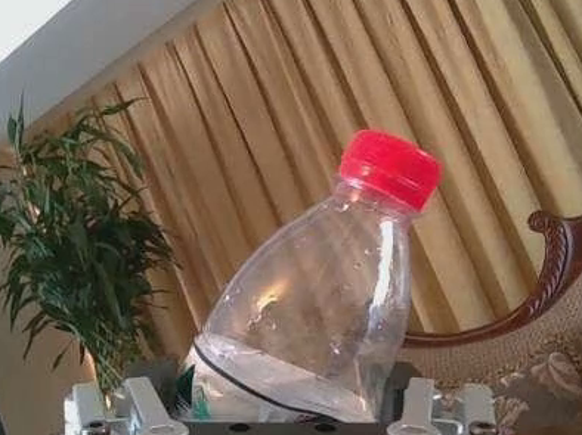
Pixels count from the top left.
Measured from the camera, the closer of the point at column 185, row 140 and the point at column 371, row 101 is the point at column 371, row 101.
Taking the point at column 576, row 11 as the reference, the point at column 250, row 139 is farther away by 0.5 metres.
The point at column 240, row 165 has a depth from the camera of 2.7 metres.
